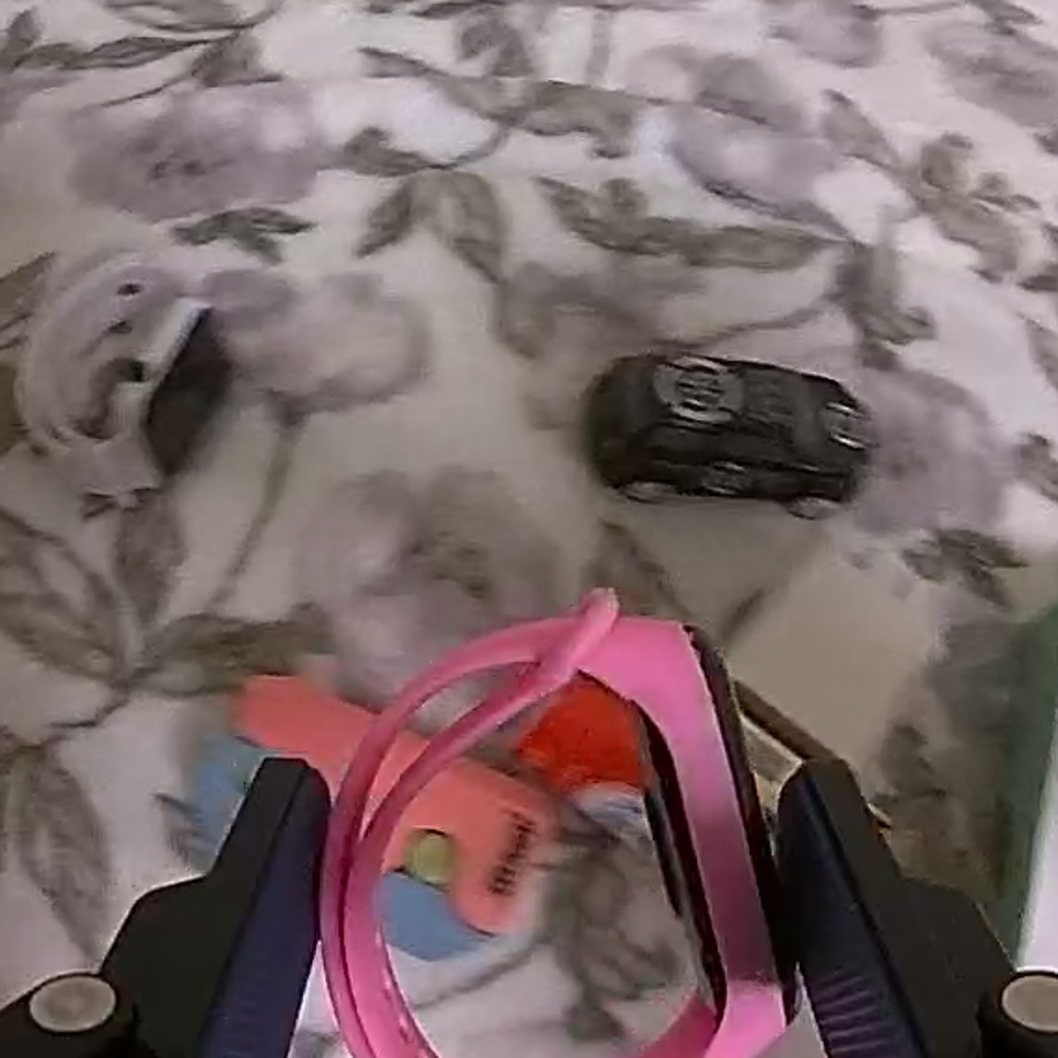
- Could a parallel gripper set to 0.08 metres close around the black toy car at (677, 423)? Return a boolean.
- True
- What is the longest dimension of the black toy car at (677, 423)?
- 0.073 metres
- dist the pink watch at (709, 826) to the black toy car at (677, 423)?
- 0.166 metres
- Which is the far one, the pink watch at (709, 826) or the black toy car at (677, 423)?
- The black toy car
